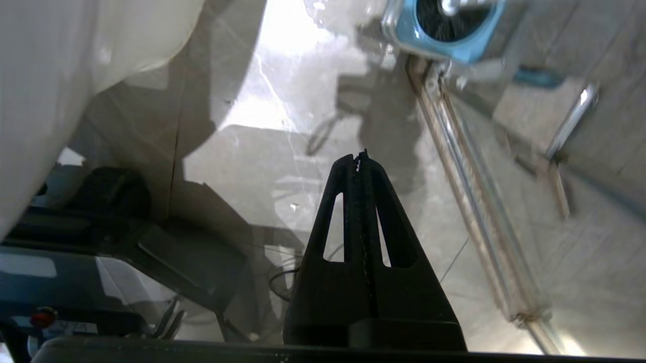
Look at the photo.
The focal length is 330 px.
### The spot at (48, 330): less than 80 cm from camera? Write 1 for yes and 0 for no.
1

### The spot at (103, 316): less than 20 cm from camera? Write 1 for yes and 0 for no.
0

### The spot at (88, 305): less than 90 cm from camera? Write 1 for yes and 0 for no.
1

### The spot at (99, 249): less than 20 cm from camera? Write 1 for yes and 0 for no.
0

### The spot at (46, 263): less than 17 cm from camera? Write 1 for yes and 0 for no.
0

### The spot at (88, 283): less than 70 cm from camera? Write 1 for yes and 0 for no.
1

